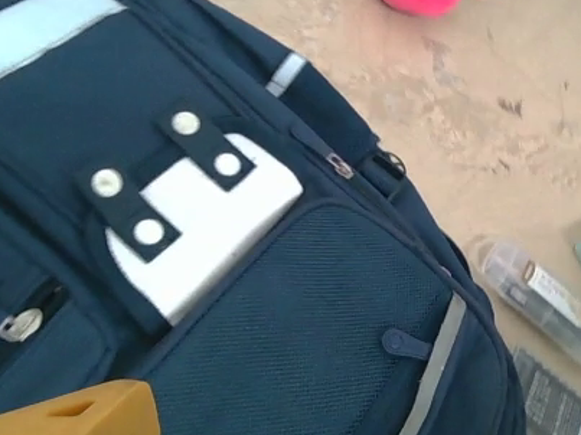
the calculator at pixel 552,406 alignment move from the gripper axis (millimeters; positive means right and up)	(+132, -245)
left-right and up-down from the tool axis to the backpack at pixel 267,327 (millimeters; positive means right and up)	(-55, -119)
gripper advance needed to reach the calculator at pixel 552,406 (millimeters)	234
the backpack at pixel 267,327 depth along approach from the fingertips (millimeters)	166
